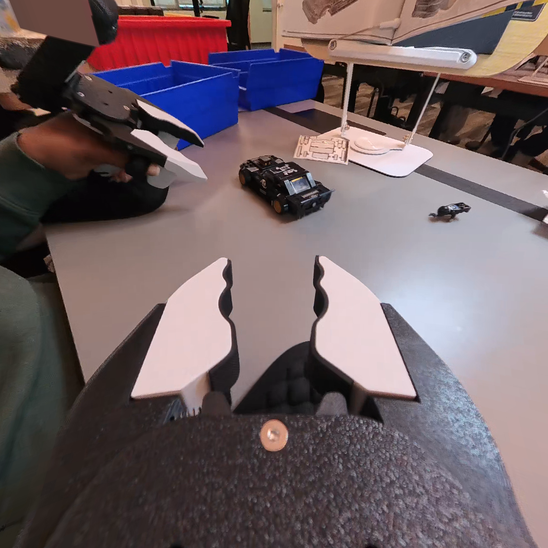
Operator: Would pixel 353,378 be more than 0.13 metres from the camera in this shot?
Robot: no
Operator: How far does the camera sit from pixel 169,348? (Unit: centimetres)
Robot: ~7.4 centimetres
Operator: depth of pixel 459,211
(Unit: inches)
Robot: ~12.7 inches
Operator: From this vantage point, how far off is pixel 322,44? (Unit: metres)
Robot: ~0.391 metres
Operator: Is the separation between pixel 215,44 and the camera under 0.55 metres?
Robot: no
